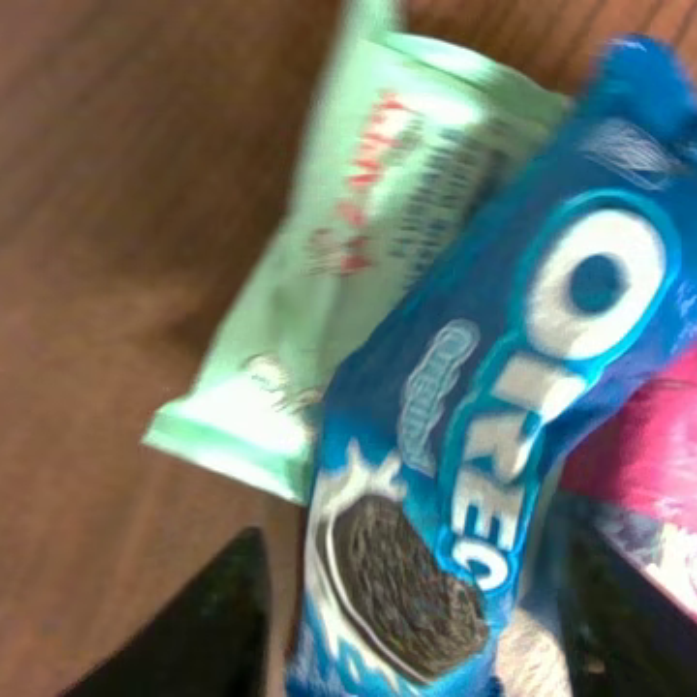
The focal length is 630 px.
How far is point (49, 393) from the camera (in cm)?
18.2
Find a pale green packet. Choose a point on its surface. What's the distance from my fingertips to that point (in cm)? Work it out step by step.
Where the fingertips would meet: pixel (395, 576), depth ≈ 9.5 cm
Pale green packet: pixel (430, 117), depth ≈ 14.3 cm
Forward = object depth - fingertip depth = 14.3 - 9.5 = 4.8 cm
Right of the fingertips ≈ 0.8 cm
Down from the fingertips ≈ -8.7 cm
Total distance = sqrt(forward^2 + right^2 + down^2) = sqrt(4.8^2 + 0.8^2 + (-8.7)^2) = 10.0 cm
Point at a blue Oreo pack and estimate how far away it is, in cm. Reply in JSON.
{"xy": [655, 221], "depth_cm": 10.6}
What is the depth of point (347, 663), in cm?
15.9
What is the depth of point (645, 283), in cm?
10.4
